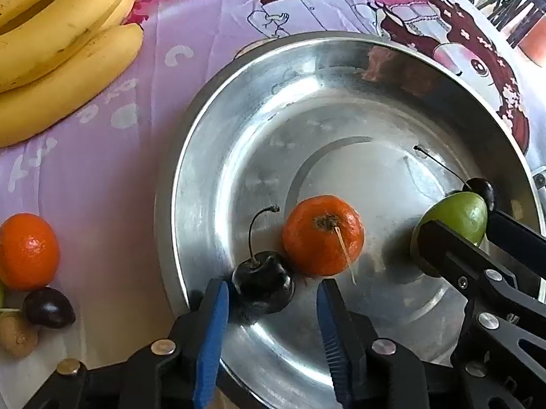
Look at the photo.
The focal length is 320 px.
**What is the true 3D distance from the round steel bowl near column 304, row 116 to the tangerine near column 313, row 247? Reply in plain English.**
It comes to 8.9 centimetres.

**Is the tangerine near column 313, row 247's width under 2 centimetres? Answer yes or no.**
No

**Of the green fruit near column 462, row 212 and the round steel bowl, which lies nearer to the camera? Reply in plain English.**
Going with the green fruit.

